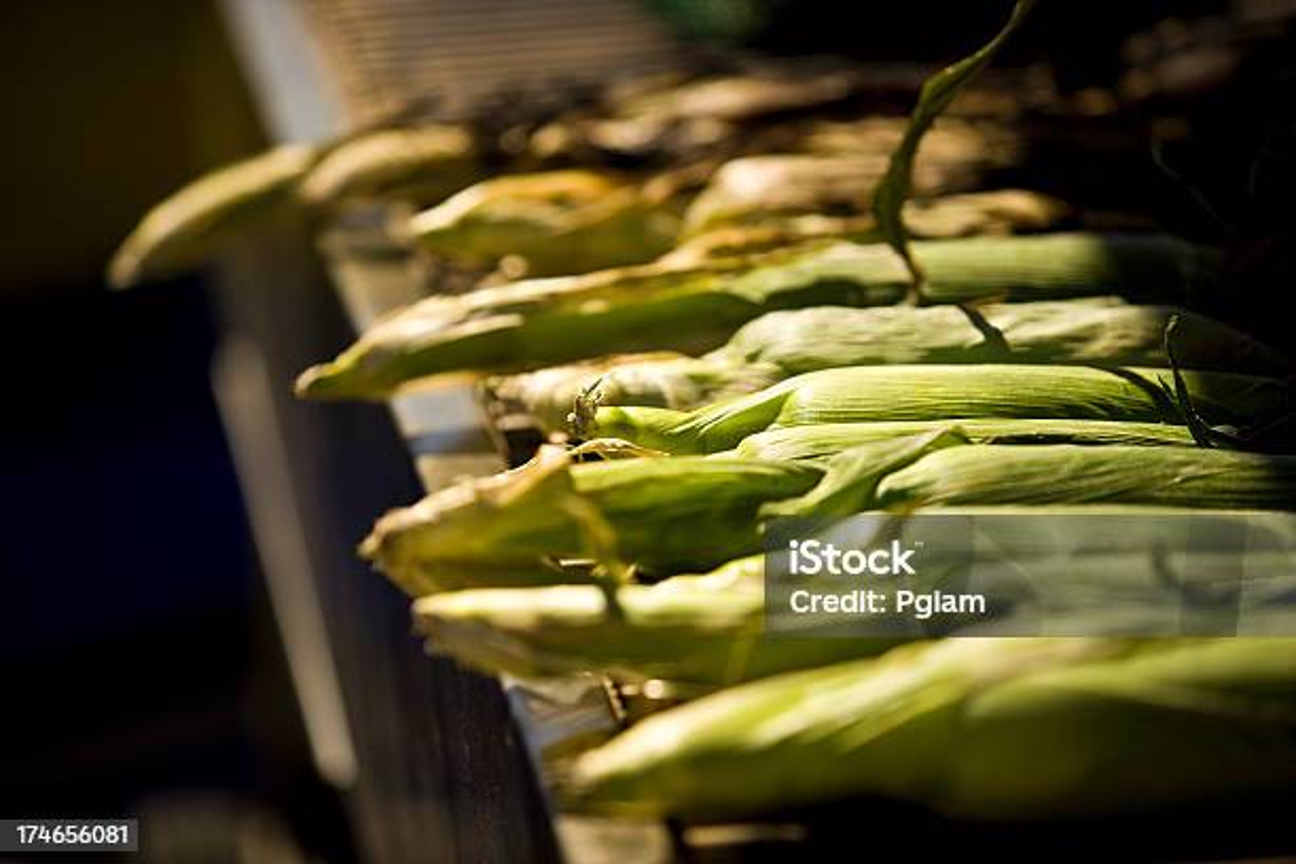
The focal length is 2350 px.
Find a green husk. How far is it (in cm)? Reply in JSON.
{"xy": [731, 303], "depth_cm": 68.0}
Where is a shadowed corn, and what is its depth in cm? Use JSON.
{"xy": [894, 344], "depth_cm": 63.7}
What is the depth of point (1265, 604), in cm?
53.4
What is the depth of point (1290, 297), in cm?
66.9
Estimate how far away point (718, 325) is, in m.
0.68
